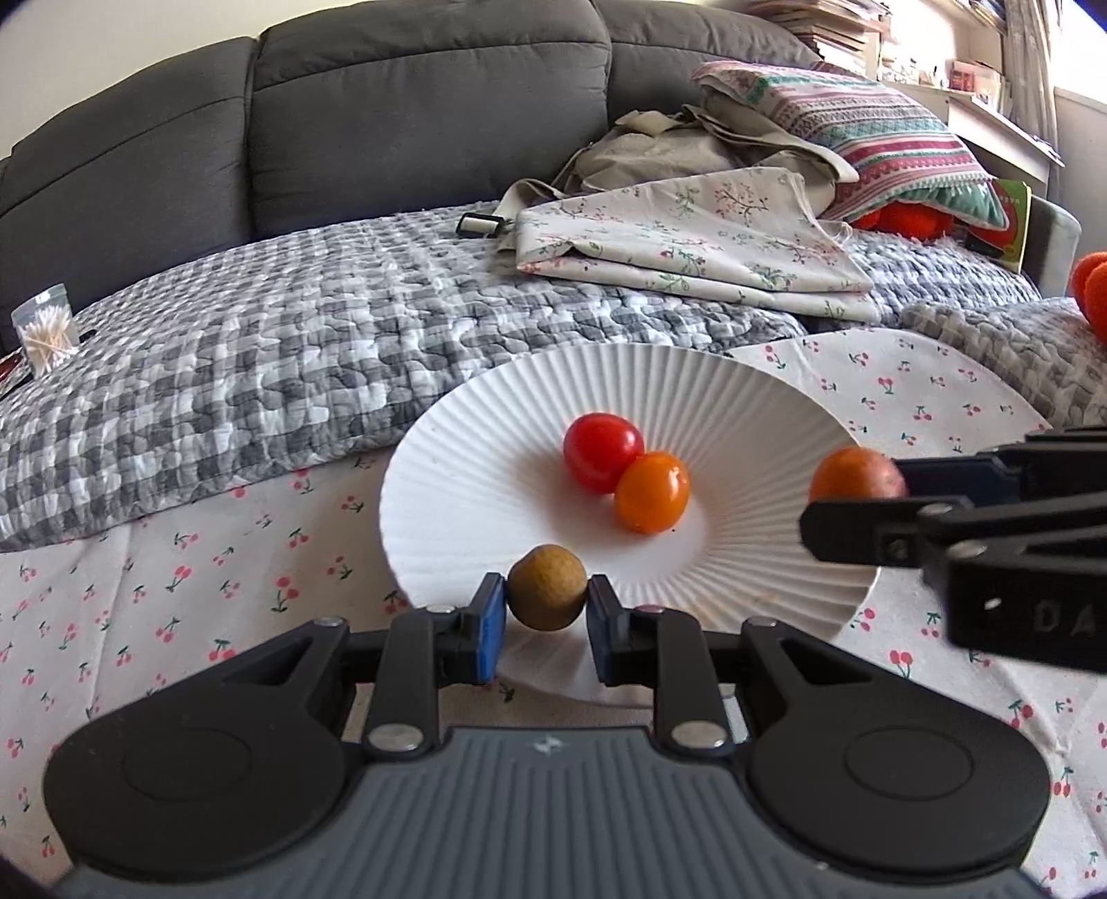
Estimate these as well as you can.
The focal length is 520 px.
How far from the camera would you say the small orange citrus fruit at (856,472) is? No need to be exact.
Answer:
0.14 metres
So how far away from us is the small brown round fruit at (549,586) in this picture? No need to be exact.
Answer:
0.14 metres
Planning a pinch grasp: is the orange cherry tomato at (652,492) narrower than the 0.019 metres finger gap? True or false?
Answer:
false
Please tell me whether the red cherry tomato at (600,451) or the grey checked quilt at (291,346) is farther from the camera.
Answer:
the grey checked quilt
I need to know which of the striped cushion and the orange cherry tomato at (652,492) is farther from the camera.
Answer:
the striped cushion
How far is the small brown round fruit at (549,586) to the grey checked quilt? No need to be exact.
Answer:
0.25 metres
